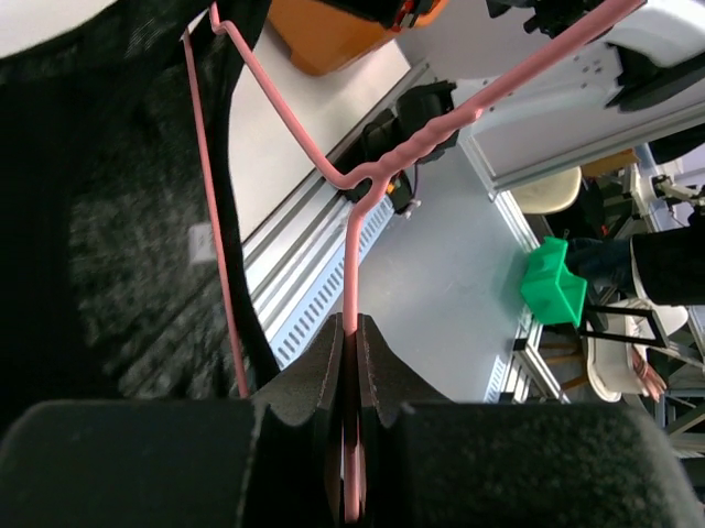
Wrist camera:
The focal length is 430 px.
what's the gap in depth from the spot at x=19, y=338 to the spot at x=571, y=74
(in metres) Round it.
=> 0.23 m.
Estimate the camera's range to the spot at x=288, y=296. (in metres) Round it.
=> 0.49 m.
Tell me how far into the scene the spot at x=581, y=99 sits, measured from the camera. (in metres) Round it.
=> 0.51 m.
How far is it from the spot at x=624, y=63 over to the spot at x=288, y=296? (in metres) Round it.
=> 0.47 m.
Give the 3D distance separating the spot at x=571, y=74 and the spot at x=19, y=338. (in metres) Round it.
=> 0.59 m.
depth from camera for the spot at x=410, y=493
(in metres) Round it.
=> 0.03 m.
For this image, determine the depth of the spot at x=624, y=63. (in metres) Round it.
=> 0.49 m.
